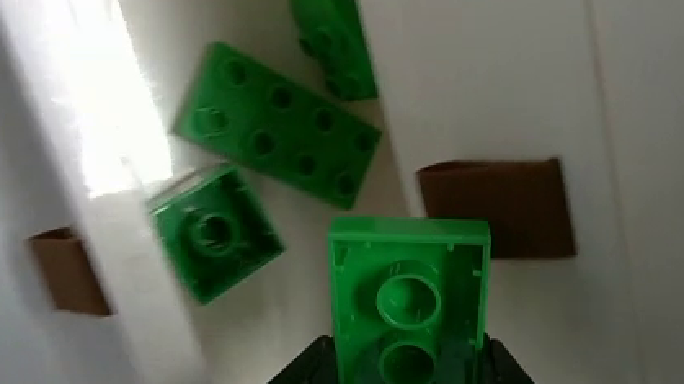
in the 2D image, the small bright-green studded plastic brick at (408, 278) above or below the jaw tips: above
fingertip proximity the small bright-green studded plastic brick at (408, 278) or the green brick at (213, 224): the small bright-green studded plastic brick
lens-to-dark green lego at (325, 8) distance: 7.7in
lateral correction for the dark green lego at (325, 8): left: 1.1in
